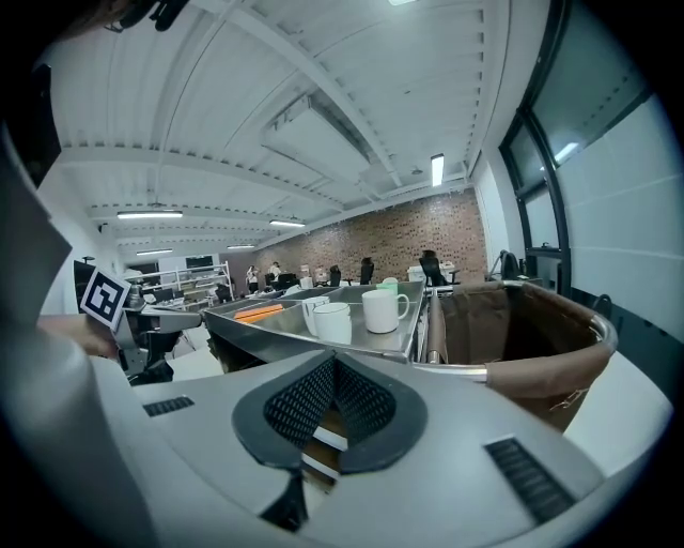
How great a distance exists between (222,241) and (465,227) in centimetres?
685.0

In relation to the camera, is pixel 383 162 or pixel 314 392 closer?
pixel 314 392

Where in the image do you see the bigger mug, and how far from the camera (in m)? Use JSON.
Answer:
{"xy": [385, 311], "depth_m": 0.332}

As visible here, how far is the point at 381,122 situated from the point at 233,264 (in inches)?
217.27

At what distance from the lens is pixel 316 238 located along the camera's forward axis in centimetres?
499.2

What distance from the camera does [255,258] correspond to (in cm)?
541.4

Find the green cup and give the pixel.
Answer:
(389,286)

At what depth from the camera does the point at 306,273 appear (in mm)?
4887

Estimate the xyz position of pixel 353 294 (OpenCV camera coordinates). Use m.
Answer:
(0.066, 0.099, 0.665)

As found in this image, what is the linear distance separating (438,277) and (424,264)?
33.1cm

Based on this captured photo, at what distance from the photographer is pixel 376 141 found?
1819 millimetres

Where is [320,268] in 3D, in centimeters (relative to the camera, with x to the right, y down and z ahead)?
(-54.7, -9.4, 506.5)

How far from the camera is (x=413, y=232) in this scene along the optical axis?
3.597 meters

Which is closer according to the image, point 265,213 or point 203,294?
point 265,213

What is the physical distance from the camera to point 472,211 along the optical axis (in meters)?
2.838

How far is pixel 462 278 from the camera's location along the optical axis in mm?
3136

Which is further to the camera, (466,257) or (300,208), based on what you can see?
(300,208)

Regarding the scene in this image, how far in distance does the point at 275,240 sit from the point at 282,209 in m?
1.307

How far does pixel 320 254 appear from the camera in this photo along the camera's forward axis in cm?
500.3
